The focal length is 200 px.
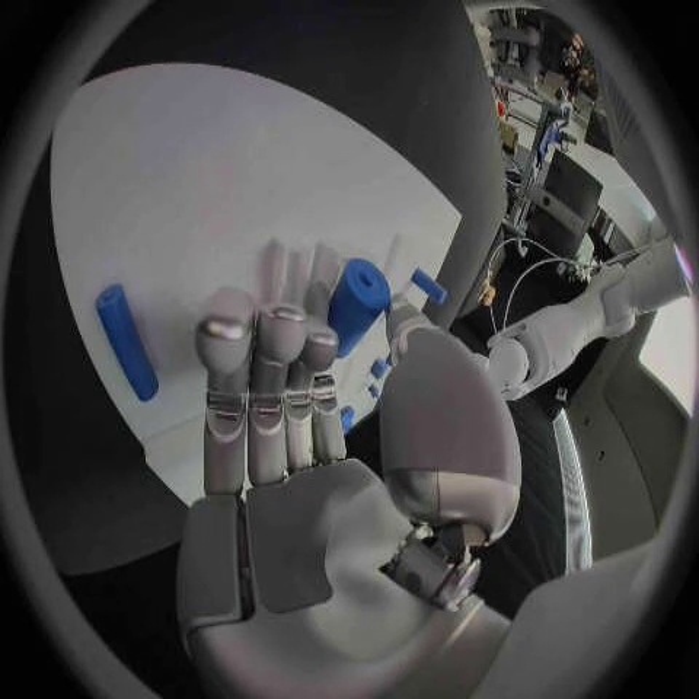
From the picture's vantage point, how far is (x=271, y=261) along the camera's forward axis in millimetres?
106

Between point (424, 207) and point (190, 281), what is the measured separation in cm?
20.5

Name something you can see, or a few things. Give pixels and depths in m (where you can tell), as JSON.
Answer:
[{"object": "short blue cylinder", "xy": [357, 302], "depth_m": 0.118}, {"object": "blue rod", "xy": [128, 341]}]

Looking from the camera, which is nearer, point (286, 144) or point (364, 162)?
point (286, 144)

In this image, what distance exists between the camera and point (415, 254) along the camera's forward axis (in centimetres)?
20.6

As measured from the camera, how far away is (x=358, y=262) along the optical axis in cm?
12.7

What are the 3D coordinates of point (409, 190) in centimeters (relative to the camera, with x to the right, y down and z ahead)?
(5.7, -11.2, 14.5)

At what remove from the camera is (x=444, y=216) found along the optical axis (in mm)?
206

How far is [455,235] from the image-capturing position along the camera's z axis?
26.2cm

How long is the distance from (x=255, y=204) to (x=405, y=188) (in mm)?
124

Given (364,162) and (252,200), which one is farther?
(364,162)

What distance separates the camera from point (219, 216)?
0.073 metres

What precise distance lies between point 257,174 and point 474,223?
0.380m

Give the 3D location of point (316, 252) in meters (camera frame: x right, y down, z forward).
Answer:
(-0.019, -0.052, 0.124)

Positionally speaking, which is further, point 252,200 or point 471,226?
point 471,226

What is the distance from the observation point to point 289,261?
11.4cm

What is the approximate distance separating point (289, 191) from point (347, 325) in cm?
7.6

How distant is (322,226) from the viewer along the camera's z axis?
0.116 meters
